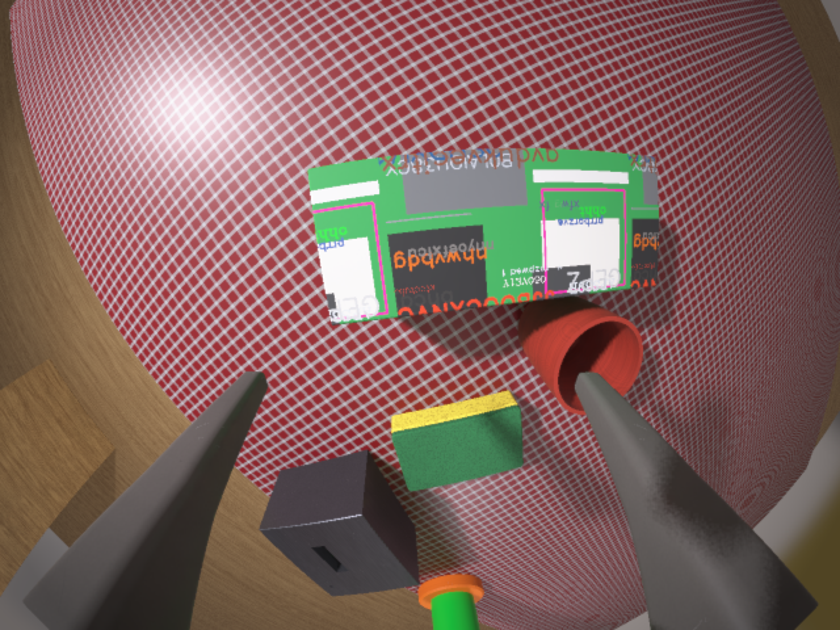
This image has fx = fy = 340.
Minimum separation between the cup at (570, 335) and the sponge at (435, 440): 0.030 metres
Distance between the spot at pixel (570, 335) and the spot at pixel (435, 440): 0.128 metres
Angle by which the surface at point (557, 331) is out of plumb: 1°
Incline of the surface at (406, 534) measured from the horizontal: 90°
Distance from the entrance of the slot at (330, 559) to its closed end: 0.011 metres
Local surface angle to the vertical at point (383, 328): 90°
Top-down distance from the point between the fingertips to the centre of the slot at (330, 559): 0.216 metres
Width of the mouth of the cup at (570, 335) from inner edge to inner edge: 0.059 metres
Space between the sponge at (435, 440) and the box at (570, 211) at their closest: 0.097 metres
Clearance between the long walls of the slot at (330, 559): 0.012 metres
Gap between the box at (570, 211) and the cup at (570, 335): 0.015 metres
